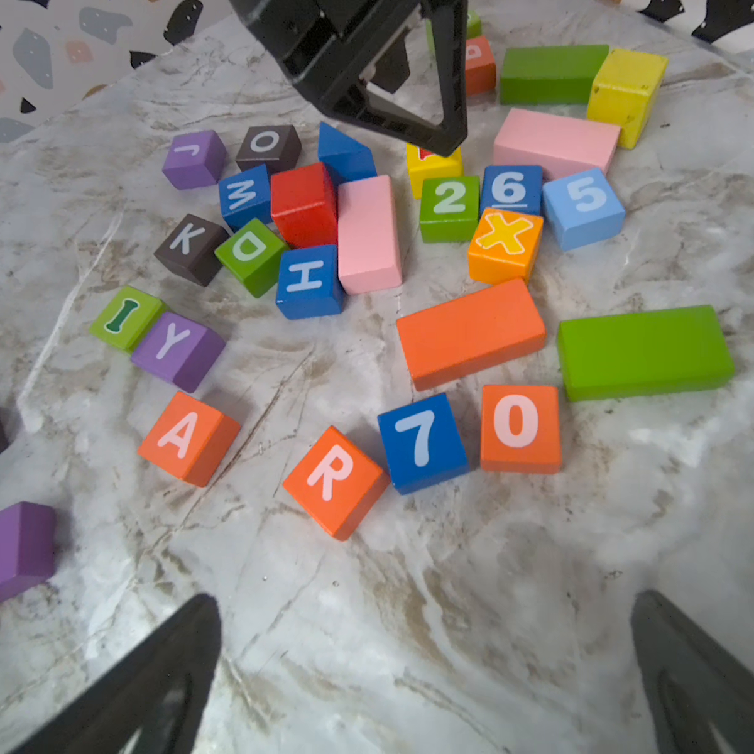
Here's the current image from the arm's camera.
you're the gripper. is the cube near (189, 438) less than 30 centimeters from your fingertips? Yes or no?

yes

